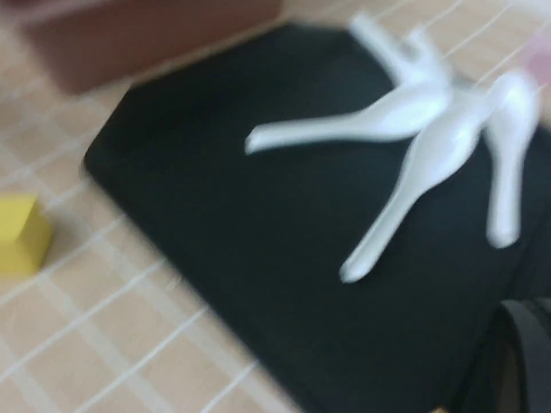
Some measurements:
For the spot at pixel <119, 36> and the yellow block at <7, 234>, which is farther from the camera?

The spot at pixel <119, 36>.

How far into the scene is the spot at pixel <282, 151>, counting from the camera?

Approx. 16.4 inches.

How far is the yellow block at <7, 234> to the spot at pixel <136, 50>?

Approx. 8.4 inches.

distance camera the spot at pixel <274, 39>

Approx. 19.6 inches.

